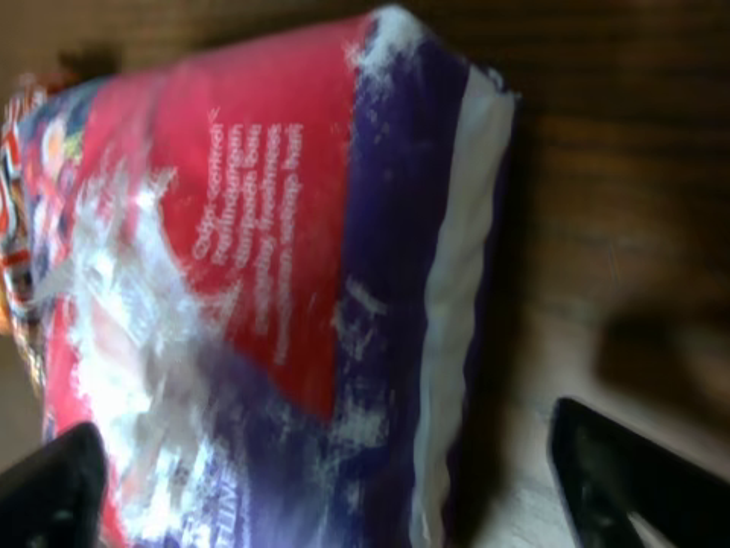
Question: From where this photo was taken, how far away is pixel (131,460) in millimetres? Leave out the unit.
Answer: 98

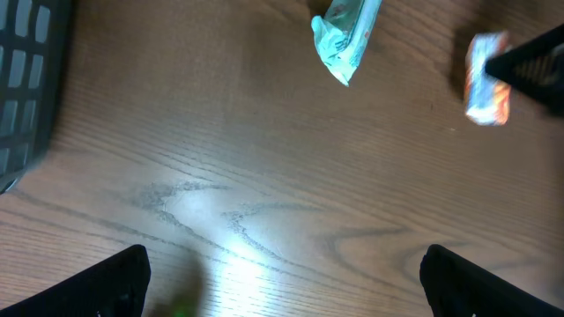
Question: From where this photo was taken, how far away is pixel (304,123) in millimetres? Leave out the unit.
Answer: 308

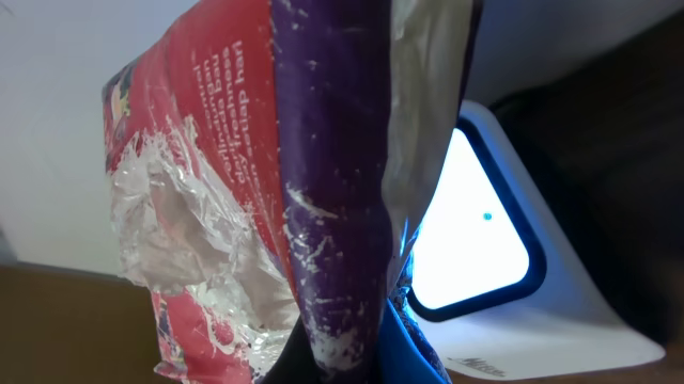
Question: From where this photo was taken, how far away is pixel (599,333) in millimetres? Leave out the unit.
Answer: 118

